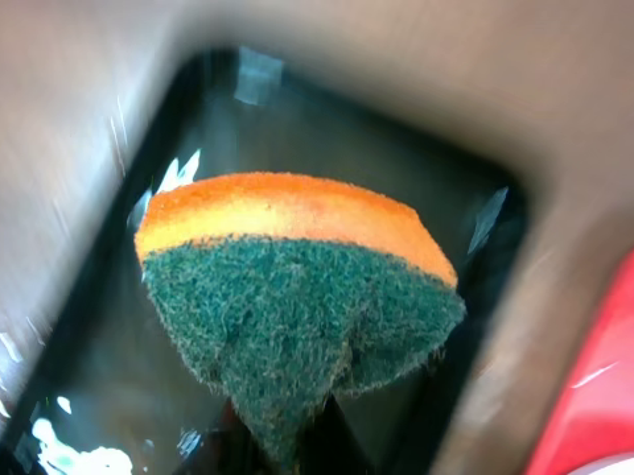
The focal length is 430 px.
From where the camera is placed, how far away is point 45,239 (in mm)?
207

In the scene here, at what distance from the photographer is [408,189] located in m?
0.219

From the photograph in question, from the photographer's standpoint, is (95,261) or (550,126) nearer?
(95,261)

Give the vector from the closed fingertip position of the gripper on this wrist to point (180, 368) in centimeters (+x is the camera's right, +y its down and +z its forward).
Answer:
(-6.0, 3.2, 11.5)

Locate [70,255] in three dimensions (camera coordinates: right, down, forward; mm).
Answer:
(-125, 9, 207)

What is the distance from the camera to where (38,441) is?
203mm

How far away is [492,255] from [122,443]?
0.683 ft

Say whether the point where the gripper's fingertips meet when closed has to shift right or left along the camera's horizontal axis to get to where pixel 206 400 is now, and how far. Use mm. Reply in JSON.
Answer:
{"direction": "left", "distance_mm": 46}

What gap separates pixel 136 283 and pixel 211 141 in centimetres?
8.0

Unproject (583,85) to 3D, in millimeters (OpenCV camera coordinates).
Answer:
(137, -79, 232)

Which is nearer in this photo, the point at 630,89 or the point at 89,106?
the point at 89,106

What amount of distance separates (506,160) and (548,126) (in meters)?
0.029

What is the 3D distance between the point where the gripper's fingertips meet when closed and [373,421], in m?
0.141

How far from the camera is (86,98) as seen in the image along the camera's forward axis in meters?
0.210

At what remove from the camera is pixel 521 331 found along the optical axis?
0.226m

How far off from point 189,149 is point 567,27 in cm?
20.5

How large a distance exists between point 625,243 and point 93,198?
0.273 meters

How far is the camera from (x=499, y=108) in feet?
0.747

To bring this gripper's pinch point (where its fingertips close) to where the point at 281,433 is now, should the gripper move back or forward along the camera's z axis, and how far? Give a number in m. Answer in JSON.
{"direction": "back", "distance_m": 0.030}

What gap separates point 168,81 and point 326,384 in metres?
0.193

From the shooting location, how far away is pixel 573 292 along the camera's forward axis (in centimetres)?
22.9

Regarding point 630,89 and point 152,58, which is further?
point 630,89

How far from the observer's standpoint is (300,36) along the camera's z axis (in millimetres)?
218

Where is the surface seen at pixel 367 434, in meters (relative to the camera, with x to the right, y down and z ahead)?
(0.025, 0.099, 0.217)

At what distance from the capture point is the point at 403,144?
0.221 m
